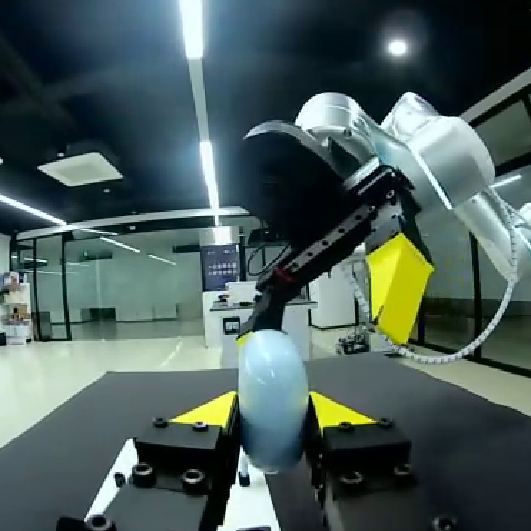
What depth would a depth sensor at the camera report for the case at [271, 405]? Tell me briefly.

In this image, the depth of the case at [271, 405] is roughly 9.7cm.

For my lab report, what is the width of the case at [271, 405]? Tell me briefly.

The physical width of the case at [271, 405] comes out to 2.5cm.

